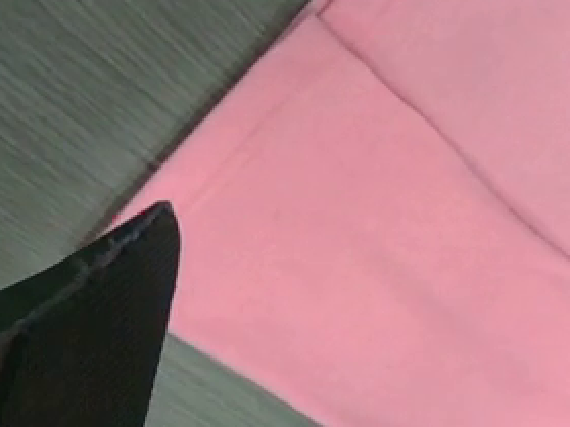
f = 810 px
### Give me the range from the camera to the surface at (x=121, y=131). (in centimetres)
The depth is 28.9 centimetres.

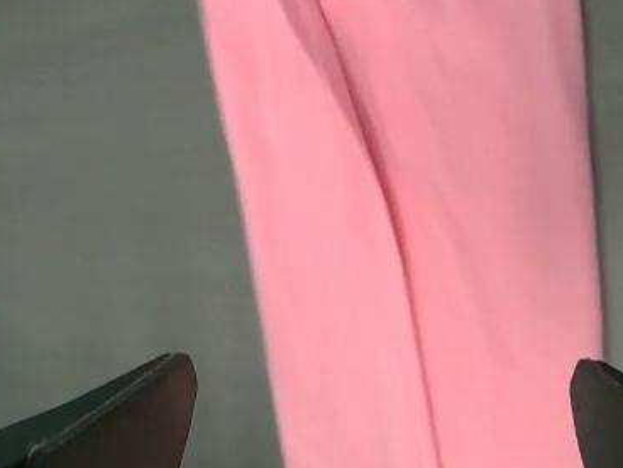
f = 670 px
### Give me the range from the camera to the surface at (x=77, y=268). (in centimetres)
The depth is 53.3 centimetres.

